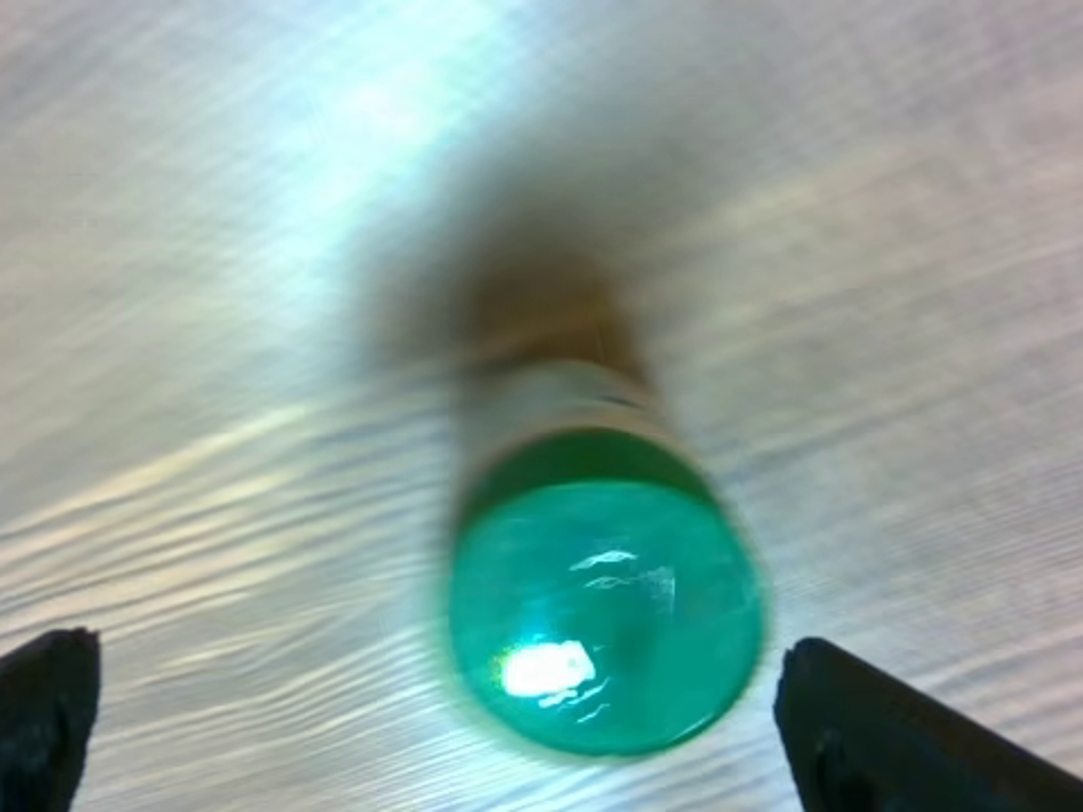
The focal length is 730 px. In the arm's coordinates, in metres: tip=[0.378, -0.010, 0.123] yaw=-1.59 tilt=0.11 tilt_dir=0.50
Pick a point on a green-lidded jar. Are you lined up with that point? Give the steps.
Green-lidded jar: at (608, 616)
Where the gripper would land: (469, 379)
Error right in the image: about 0.028 m
Error up in the image: about -0.020 m
Image right, in the arm's axes = (cos(yaw), sin(yaw)) = (cos(-1.59), sin(-1.59)) = (-0.019, -1.000)
Image up, in the arm's axes = (-sin(yaw), cos(yaw)) = (1.000, -0.019)
Move = error right * image right + error up * image up = 0.028 * (-0.019, -1.000) + (-0.020) * (1.000, -0.019) = (-0.021, -0.028) m
New position = tip + move = (0.378, -0.010) + (-0.021, -0.028) = (0.357, -0.038) m
Distance to move = sqrt((-0.021)^2 + (-0.028)^2) = 0.035 m
Lined up (within 0.02 m)? 0.035 >= 0.02, so no
